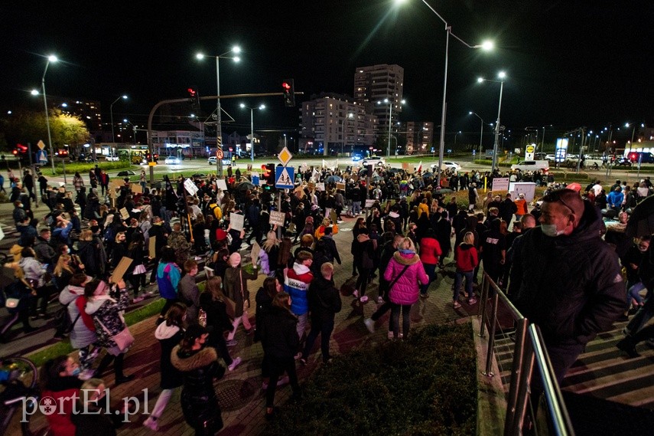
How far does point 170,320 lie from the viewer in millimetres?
4562

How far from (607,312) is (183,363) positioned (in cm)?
395

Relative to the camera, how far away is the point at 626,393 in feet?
14.6

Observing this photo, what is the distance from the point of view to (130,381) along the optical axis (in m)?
5.63

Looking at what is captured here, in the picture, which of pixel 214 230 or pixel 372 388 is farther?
pixel 214 230

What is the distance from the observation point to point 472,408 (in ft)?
13.7

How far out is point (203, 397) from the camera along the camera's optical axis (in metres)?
3.96

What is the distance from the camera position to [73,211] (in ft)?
43.3

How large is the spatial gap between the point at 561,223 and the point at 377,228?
7.00 meters

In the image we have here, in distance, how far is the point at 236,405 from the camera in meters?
5.09

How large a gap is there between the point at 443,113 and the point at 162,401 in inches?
776

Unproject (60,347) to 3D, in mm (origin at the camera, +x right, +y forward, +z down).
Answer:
(-4731, 6449, 2291)

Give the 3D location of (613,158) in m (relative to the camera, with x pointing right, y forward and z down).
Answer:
(39.28, 49.97, -8.09)

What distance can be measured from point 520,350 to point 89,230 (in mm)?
9344

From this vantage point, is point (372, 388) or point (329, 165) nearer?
point (372, 388)

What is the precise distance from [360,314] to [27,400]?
5496mm

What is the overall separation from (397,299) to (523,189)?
14.6m

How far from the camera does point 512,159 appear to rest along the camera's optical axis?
5897 cm

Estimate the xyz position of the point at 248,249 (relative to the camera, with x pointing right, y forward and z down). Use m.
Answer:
(-2.82, 13.01, 1.12)

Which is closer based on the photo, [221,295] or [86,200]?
[221,295]

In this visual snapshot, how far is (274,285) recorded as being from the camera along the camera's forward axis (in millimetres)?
5383

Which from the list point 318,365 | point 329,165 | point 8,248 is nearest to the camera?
point 318,365

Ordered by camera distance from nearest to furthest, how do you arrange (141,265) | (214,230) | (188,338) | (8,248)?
1. (188,338)
2. (141,265)
3. (214,230)
4. (8,248)
